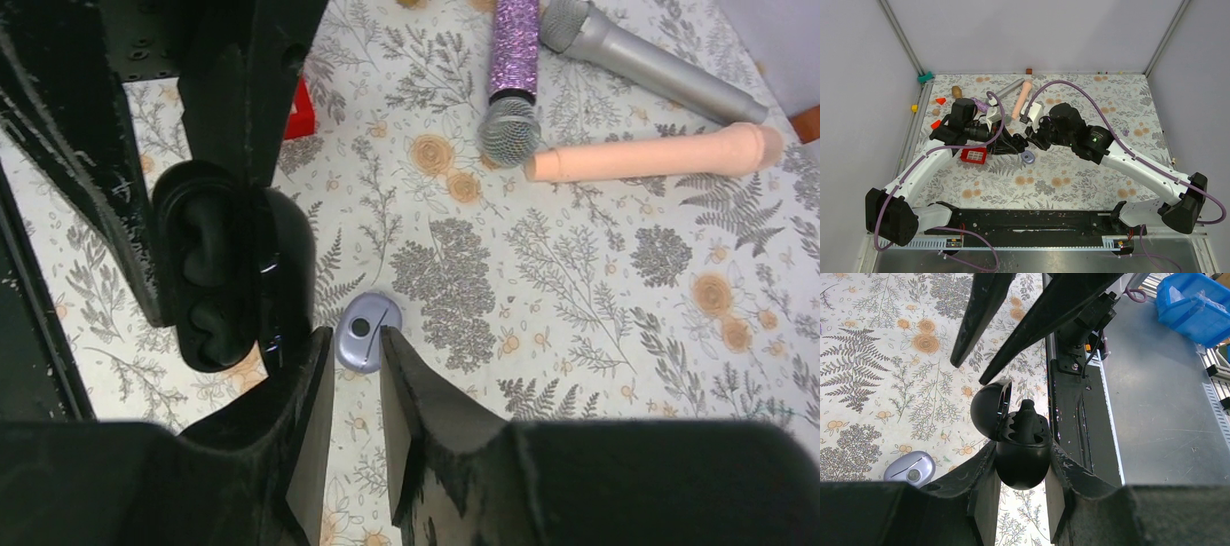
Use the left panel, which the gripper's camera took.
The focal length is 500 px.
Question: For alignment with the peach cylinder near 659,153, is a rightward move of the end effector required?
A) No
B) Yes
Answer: B

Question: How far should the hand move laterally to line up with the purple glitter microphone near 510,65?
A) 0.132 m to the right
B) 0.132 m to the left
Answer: A

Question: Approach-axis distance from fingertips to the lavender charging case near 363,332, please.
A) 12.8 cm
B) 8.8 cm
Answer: A

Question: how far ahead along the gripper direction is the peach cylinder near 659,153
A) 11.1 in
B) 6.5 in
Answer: A

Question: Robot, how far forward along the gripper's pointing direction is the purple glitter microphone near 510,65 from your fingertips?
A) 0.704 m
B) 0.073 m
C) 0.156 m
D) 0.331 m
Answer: D

